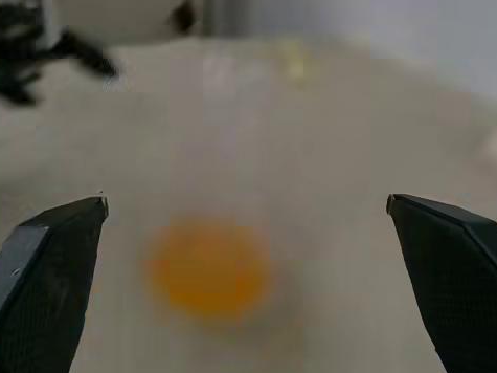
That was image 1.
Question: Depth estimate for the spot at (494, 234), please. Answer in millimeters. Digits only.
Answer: 74

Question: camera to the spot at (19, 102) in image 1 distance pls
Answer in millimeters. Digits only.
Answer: 273

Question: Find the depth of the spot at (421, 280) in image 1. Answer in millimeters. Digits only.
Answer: 89

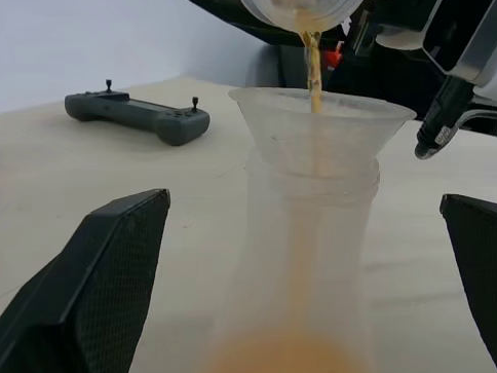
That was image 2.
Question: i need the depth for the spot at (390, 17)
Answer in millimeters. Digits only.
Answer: 161

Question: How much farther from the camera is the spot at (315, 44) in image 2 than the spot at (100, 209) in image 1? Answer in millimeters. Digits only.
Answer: 64

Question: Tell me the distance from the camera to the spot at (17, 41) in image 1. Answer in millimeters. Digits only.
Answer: 278

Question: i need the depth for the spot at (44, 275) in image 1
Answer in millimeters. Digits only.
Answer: 66

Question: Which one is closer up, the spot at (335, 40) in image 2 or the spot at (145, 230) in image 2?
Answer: spot at (145, 230) in image 2

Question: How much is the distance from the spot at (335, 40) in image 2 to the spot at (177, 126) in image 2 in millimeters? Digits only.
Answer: 354

